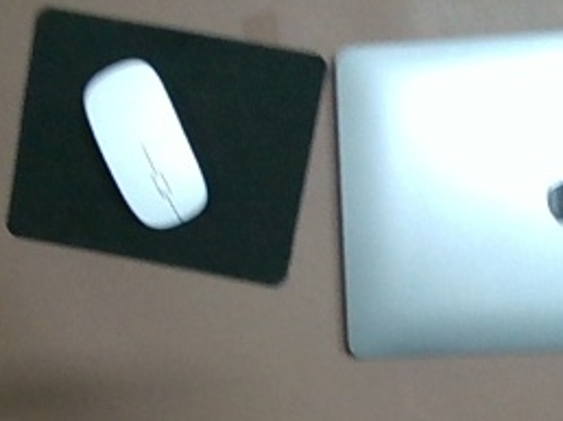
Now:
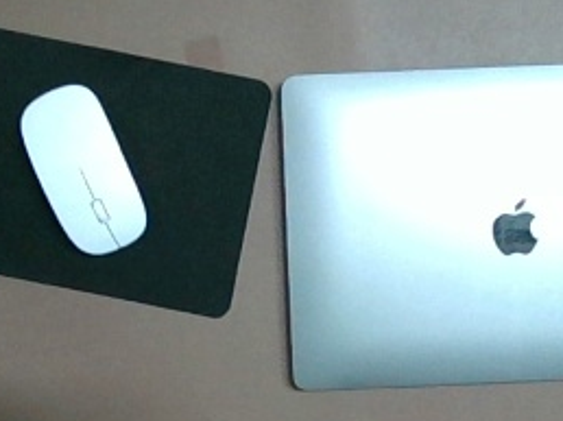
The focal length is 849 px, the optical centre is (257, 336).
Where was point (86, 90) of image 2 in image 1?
[146, 67]
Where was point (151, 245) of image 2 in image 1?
[211, 217]
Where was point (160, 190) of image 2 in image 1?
[218, 163]
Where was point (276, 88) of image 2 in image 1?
[330, 60]
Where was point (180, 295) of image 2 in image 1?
[238, 266]
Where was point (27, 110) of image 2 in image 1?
[91, 87]
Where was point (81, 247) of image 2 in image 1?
[144, 220]
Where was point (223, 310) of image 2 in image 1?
[280, 280]
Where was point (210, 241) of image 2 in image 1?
[267, 212]
